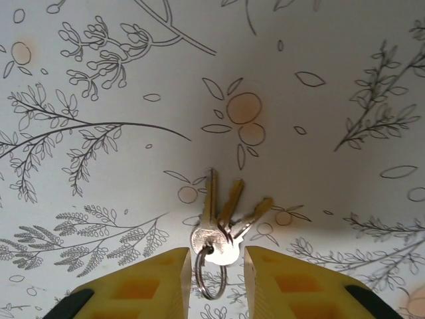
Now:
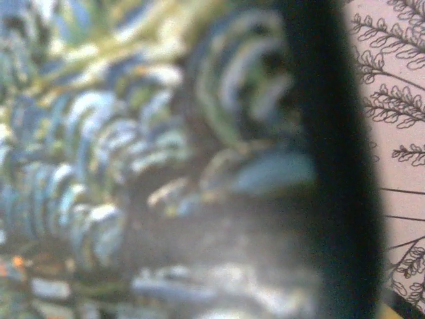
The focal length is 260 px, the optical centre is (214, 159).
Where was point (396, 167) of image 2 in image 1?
out of view
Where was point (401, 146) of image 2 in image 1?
out of view
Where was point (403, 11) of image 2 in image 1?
out of view
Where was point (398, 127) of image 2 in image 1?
out of view
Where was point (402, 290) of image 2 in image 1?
out of view
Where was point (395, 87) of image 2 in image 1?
out of view
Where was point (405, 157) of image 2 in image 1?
out of view
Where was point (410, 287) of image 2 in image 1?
out of view
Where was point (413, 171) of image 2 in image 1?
out of view
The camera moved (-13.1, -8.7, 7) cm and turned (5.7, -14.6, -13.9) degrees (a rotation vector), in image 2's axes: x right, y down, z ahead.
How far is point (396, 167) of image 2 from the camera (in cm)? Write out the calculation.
Same point in image 1: out of view, so can't triangulate
Depth ≈ 7.2 cm
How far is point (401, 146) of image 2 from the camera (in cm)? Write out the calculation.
Same point in image 1: out of view, so can't triangulate
Depth ≈ 7.1 cm
